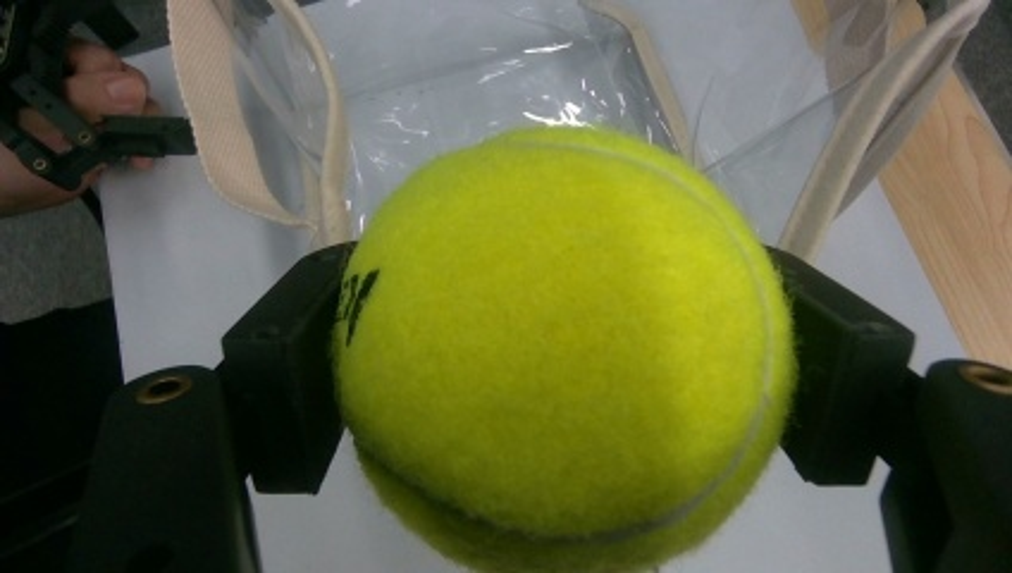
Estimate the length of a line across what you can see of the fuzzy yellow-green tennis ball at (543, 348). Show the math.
Actual span ~ 6.8 cm
Edge pixels: (335, 348), (793, 348)
Span in pixels = 793 - 335 = 458 px
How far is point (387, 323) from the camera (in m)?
0.072
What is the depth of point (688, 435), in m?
0.064
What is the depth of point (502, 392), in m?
0.064
